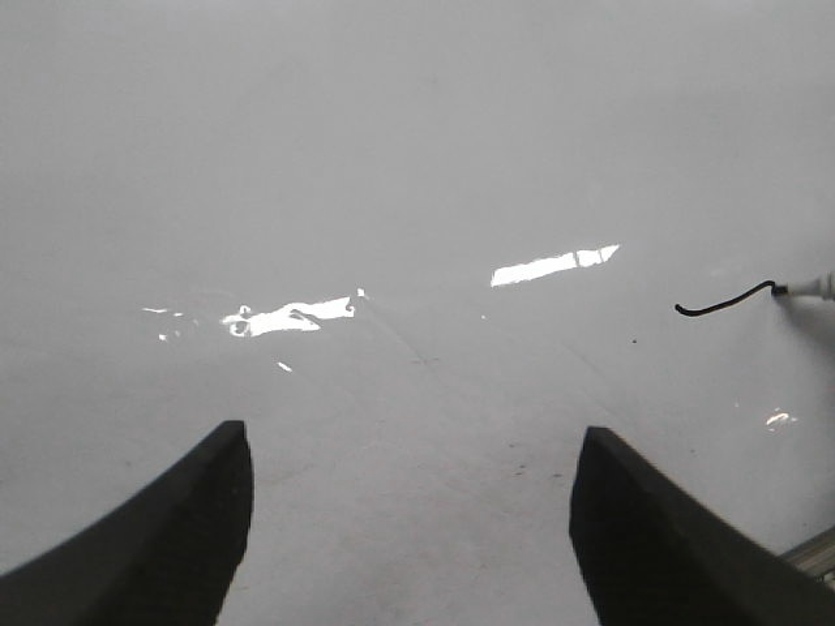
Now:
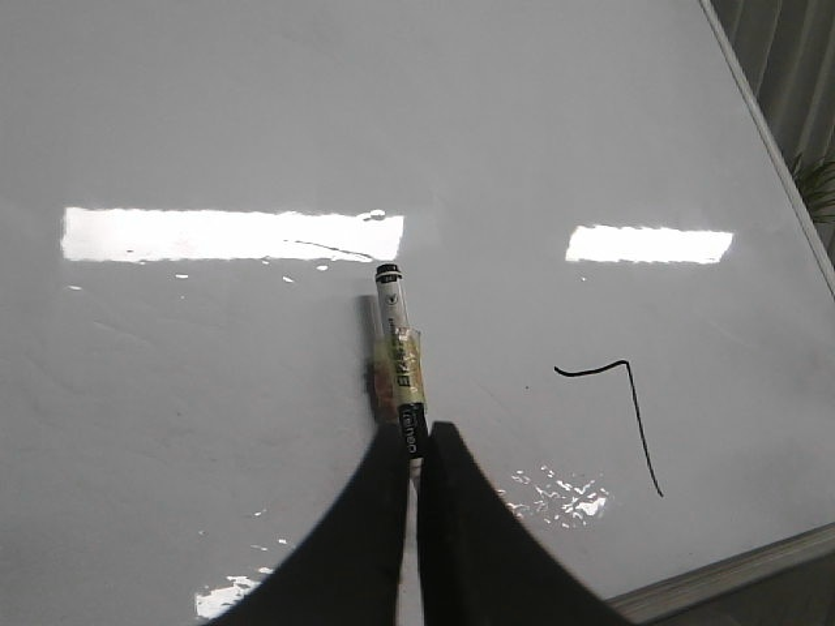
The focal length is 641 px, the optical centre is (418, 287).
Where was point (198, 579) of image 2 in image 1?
out of view
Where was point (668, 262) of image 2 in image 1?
out of view
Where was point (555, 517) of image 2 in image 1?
hidden
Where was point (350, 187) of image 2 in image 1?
[397, 24]
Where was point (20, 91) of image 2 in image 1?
out of view
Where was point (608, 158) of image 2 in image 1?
out of view
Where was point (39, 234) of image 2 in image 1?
out of view
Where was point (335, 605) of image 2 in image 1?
on the gripper
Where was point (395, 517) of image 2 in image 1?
on the gripper
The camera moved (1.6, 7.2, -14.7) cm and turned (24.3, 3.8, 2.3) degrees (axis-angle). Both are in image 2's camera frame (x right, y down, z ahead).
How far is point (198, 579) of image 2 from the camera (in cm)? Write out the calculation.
Same point in image 1: out of view, so can't triangulate
Estimated depth ≈ 29.2 cm
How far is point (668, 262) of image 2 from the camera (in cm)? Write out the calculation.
Same point in image 1: out of view, so can't triangulate
Estimated depth ≈ 51.6 cm
